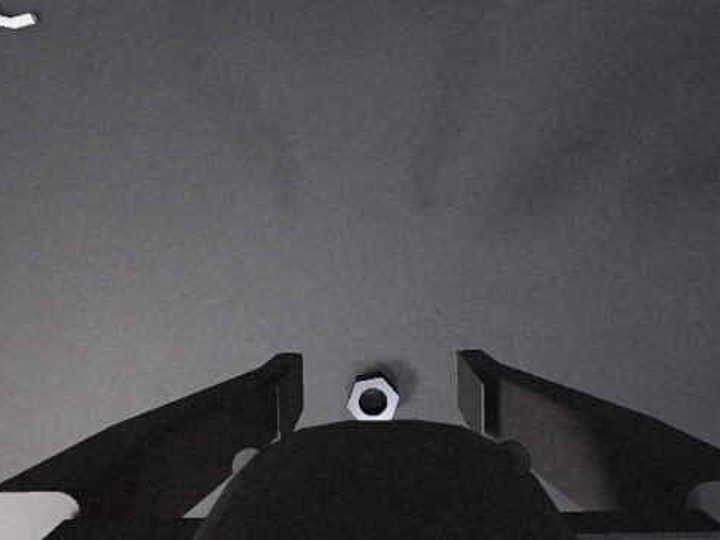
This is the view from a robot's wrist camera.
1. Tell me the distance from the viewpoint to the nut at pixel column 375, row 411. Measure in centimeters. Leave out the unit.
25.6
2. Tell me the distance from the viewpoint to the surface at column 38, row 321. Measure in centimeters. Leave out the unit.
26.2
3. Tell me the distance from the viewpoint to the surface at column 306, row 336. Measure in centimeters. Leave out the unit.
26.1
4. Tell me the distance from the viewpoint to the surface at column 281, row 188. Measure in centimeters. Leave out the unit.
25.6
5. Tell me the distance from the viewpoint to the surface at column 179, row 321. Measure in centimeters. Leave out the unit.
26.1
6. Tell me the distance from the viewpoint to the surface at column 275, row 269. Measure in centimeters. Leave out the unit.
25.9
